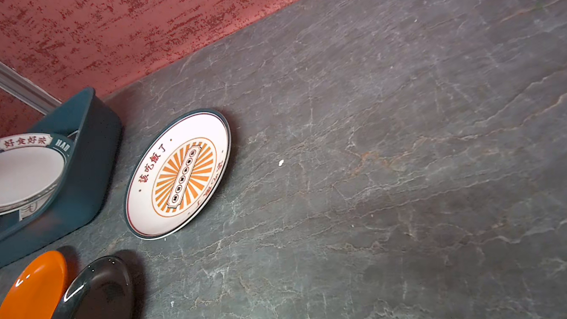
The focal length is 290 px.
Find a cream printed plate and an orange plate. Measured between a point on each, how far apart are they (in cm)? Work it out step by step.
Cream printed plate: pixel (181, 167), depth: about 39.1 cm
Orange plate: pixel (36, 291), depth: about 42.2 cm
Gap in the image plane: about 28.2 cm
Depth gap = 42.2 - 39.1 = 3.1 cm
Straight-line distance = sqrt(gap in the image plane^2 + depth gap^2) = sqrt(28.2^2 + 3.1^2) = 28.4 cm
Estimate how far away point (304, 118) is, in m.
0.330
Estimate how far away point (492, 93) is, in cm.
24.2
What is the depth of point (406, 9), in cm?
33.1
